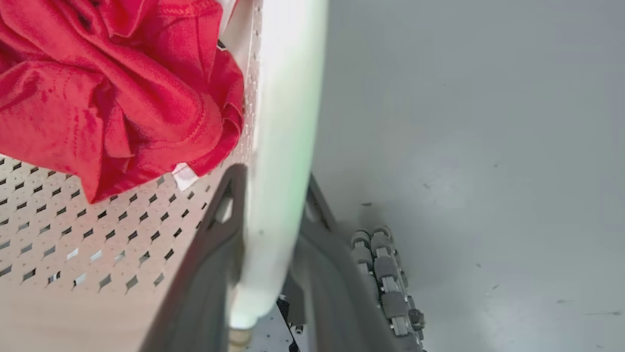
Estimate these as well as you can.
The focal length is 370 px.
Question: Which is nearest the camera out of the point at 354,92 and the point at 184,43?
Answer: The point at 184,43 is the nearer one.

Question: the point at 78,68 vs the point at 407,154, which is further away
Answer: The point at 407,154 is farther.

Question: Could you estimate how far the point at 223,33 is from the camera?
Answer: Roughly 18.7 cm.

